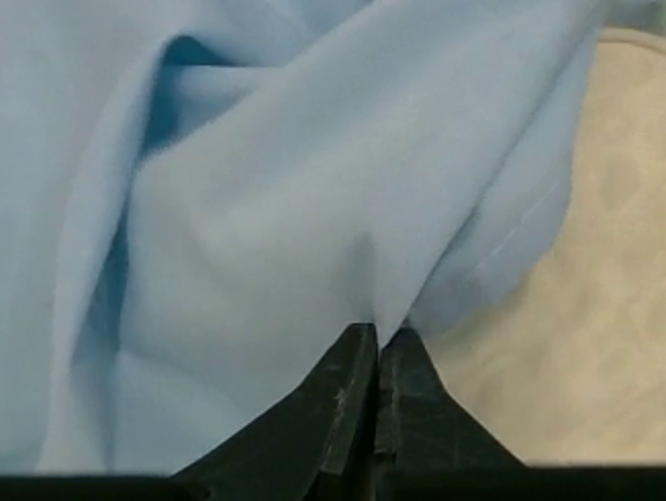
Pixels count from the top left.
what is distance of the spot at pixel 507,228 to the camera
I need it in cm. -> approx. 14.8cm
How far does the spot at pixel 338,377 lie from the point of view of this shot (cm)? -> approx. 11.5cm
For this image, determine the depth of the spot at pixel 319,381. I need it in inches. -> approx. 4.5in
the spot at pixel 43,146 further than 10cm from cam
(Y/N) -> Y
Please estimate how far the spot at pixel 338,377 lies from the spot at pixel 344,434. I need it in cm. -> approx. 2.2cm
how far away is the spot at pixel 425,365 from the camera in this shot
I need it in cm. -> approx. 12.1cm
